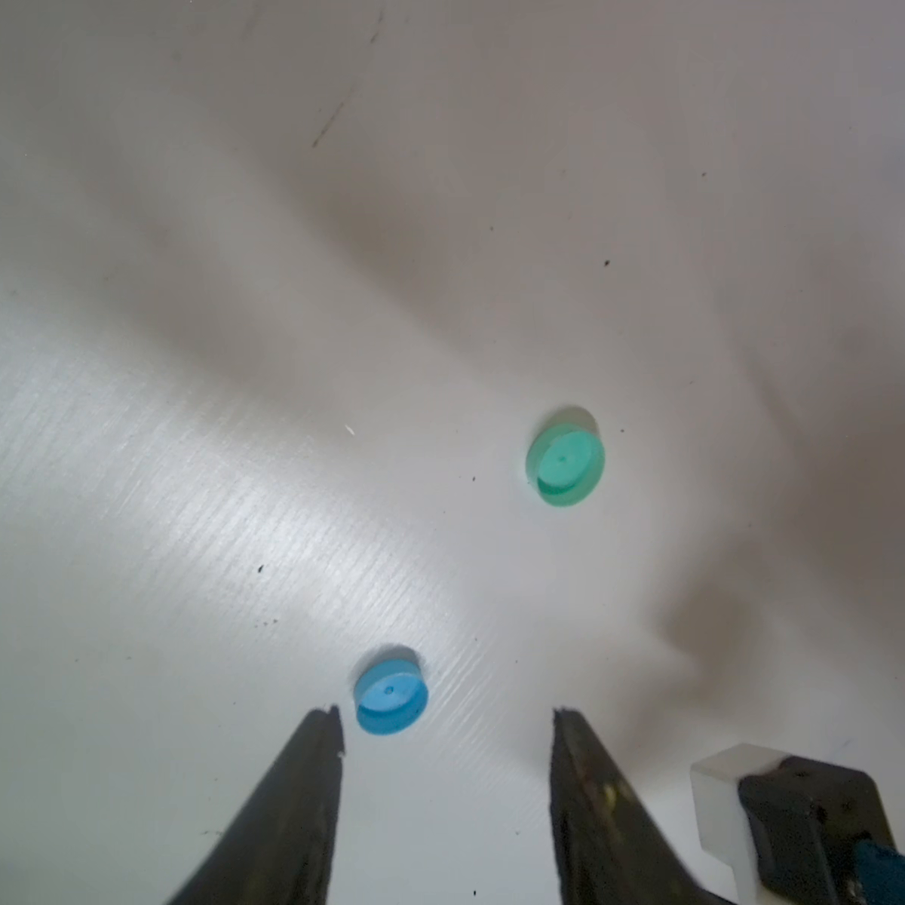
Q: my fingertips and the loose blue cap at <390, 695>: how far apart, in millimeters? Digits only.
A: 97
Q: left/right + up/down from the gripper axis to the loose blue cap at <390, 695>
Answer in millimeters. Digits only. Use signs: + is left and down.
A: [20, 70]
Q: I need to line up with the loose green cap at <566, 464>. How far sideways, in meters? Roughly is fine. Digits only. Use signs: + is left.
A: -0.04
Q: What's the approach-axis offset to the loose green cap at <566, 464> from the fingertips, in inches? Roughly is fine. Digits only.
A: 4
